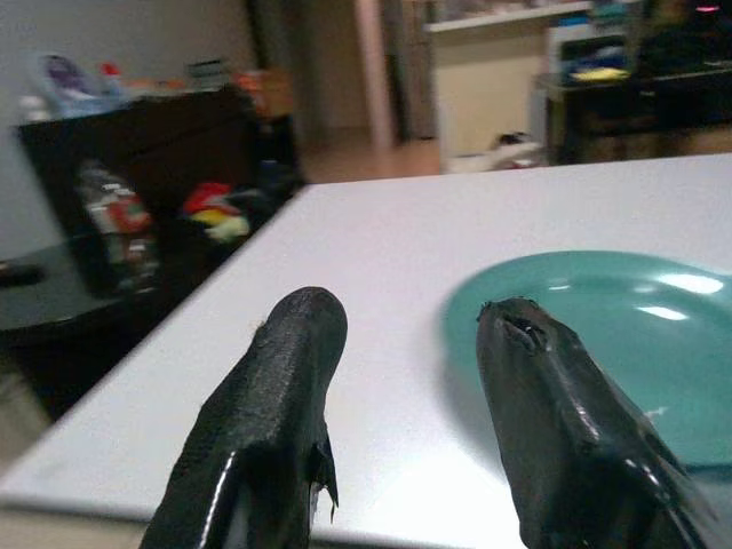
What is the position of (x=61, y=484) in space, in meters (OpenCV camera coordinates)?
(-0.186, 0.127, 0.278)

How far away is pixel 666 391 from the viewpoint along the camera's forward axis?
26.9cm

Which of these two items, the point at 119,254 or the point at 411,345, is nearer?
the point at 411,345

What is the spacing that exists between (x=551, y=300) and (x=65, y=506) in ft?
1.121

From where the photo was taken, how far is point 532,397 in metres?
0.071

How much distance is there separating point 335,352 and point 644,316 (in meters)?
0.309

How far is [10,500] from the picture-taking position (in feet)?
0.895

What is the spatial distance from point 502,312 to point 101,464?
29.9cm

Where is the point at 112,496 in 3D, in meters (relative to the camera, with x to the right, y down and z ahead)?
(-0.148, 0.128, 0.264)

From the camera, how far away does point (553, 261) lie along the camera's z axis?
0.365m

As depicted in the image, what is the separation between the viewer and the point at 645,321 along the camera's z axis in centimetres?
32.1

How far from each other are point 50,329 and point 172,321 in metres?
0.601

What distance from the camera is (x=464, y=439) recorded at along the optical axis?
0.262 m

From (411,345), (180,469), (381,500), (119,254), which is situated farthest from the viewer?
(119,254)

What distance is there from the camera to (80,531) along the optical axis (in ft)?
0.819

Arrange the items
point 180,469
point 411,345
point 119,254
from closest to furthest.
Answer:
point 180,469 < point 411,345 < point 119,254

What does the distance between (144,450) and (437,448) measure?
0.184 meters

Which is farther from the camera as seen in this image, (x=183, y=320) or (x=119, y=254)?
(x=119, y=254)

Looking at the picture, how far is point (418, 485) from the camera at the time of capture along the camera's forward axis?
240 millimetres

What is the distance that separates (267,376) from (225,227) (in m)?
1.128

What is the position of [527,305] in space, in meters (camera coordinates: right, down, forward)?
(0.029, 0.006, 0.086)

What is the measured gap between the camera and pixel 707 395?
0.854 ft

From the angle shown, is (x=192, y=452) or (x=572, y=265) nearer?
(x=192, y=452)
